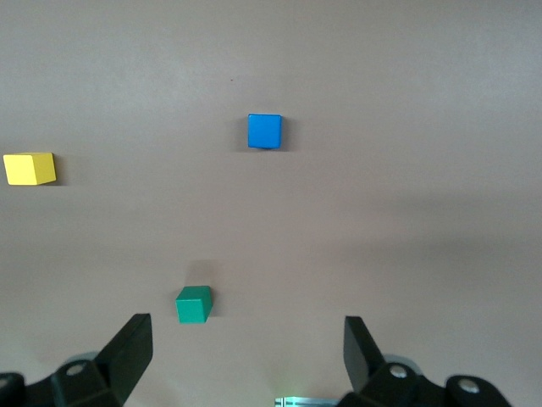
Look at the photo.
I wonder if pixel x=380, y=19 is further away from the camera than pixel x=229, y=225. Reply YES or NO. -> NO
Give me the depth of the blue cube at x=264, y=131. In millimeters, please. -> I'd say 498mm.
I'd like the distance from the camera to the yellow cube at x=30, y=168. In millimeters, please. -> The camera is 531mm from the yellow cube at x=30, y=168.
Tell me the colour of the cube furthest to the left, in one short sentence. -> The cube furthest to the left is yellow.
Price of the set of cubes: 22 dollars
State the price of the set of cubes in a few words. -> 22 dollars
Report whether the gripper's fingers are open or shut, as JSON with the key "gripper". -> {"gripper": "open"}
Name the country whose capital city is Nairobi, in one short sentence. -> Nairobi is the capital of Kenya.
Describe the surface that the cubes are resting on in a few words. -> A plain, smooth grey surface
